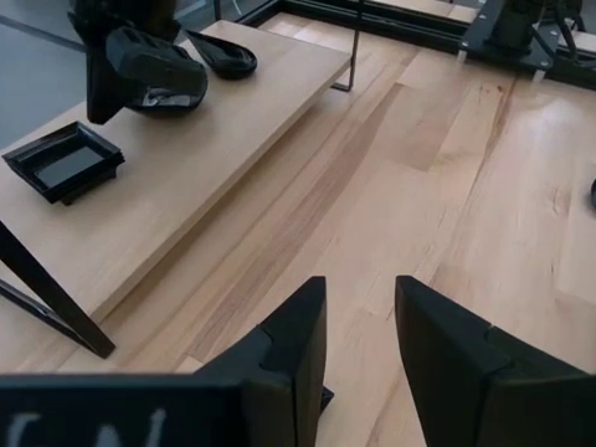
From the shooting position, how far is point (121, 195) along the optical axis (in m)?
0.33

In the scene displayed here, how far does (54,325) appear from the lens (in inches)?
11.78

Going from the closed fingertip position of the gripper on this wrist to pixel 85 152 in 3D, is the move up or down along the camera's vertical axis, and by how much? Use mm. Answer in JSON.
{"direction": "up", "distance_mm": 77}

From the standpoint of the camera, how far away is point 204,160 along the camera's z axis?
1.164 feet

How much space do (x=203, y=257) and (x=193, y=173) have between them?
0.234 feet

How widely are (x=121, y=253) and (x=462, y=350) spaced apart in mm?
273

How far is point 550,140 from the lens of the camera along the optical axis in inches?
17.40

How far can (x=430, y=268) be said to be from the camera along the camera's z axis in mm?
331

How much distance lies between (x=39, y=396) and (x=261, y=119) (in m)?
0.38

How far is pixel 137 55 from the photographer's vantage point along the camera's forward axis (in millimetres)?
243

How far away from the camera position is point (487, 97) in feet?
1.64

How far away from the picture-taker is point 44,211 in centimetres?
31.8

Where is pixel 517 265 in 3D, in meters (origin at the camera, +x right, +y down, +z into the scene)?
(0.188, 0.036, 0.331)

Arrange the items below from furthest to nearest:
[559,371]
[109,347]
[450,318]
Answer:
[109,347]
[450,318]
[559,371]

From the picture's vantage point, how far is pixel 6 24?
2642 mm

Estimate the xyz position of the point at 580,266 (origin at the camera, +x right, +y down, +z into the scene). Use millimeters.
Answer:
(244, 37, 328)

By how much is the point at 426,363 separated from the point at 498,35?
1.948ft

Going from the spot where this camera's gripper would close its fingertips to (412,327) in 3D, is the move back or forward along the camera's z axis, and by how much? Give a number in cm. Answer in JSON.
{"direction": "back", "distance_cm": 2.3}

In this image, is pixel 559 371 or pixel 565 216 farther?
pixel 565 216

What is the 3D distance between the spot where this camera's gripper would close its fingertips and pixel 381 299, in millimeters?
214

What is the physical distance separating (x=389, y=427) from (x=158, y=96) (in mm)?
332

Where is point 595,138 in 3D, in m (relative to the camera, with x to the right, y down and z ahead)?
(0.348, -0.100, 0.443)

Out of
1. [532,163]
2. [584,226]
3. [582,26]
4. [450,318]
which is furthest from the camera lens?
[582,26]

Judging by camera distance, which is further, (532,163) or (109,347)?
(532,163)

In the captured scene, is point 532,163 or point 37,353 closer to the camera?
point 37,353

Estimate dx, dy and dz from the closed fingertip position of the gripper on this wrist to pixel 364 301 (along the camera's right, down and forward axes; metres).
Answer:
(0.034, 0.041, 0.204)

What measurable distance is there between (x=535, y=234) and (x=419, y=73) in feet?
0.95
